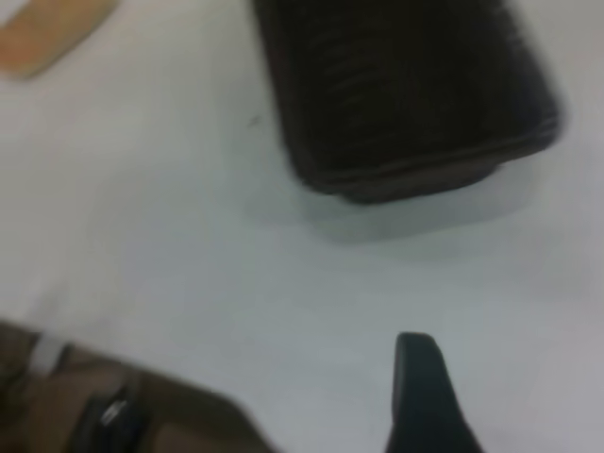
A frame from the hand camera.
I want to know how far the surface at (209,292) is from the camera. Use metres.
Answer: Roughly 0.472 meters from the viewpoint.
Which is closest to the camera between the surface at (499,215) and the surface at (408,395)?
Answer: It looks like the surface at (408,395) is nearer.
From where this photo was taken, how far away is the surface at (406,314) (metres)?
Answer: 0.447 meters, roughly.
Can you tell how far the surface at (208,32) is from the camera (metres)?
Answer: It's roughly 0.587 meters from the lens.
How long would a straight line from the surface at (209,292) to the surface at (531,81) be (metres)?
Answer: Somewhere around 0.291 meters.
If I drew a straight line from the surface at (408,395) to the surface at (208,32), how long would it be (metres)?
Answer: My estimate is 0.551 meters.
At what distance from the camera does the surface at (353,75) appear (metres)?
Answer: 0.544 meters, roughly.
How far is the surface at (406,314) away from the surface at (499,215) (metres)?
Answer: Just about 0.116 meters.
